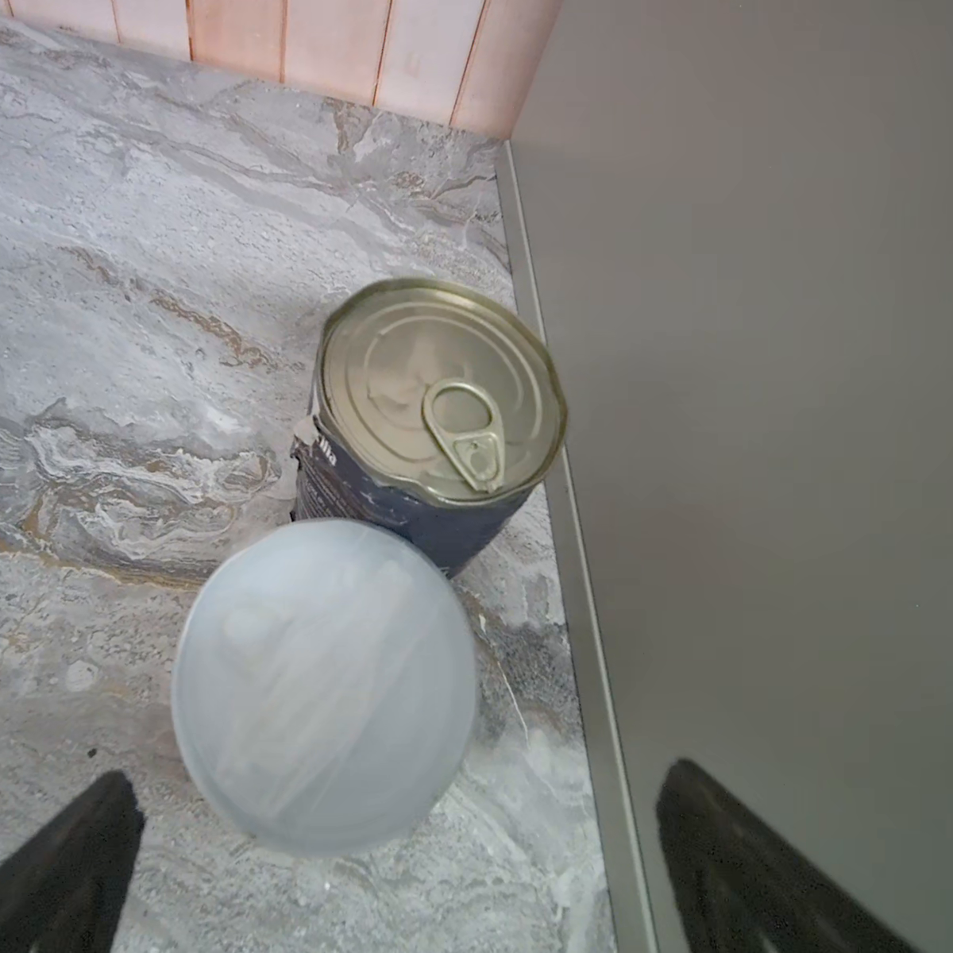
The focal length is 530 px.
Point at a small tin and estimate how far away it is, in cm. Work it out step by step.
Pixel: (425, 448)
Edge pixels: (313, 379), (549, 465)
Apparent size = sqrt((549 - 313)^2 + (465 - 379)^2) = 251 px
Actual size ≈ 6.9 cm
Distance = focal length * actual size / apparent size = 530 * 6.9 / 251 = 14.6 cm
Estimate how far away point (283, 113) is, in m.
0.362
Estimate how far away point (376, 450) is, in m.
0.138
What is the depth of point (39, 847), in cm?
7.5
